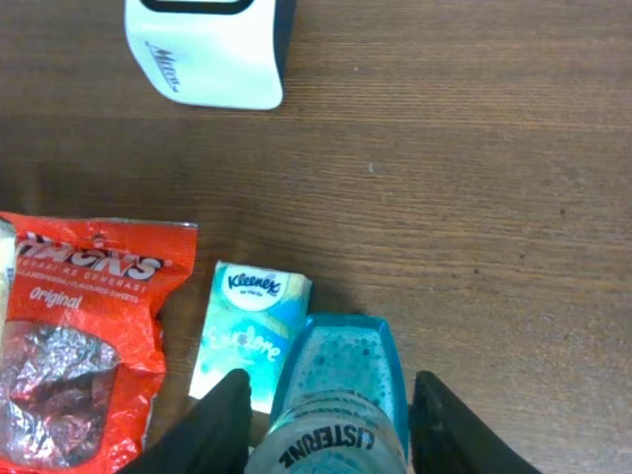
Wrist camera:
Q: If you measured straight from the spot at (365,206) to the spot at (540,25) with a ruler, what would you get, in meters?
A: 0.171 m.
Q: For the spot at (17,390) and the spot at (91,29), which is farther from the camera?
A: The spot at (91,29).
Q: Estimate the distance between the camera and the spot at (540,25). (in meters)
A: 0.278 m.
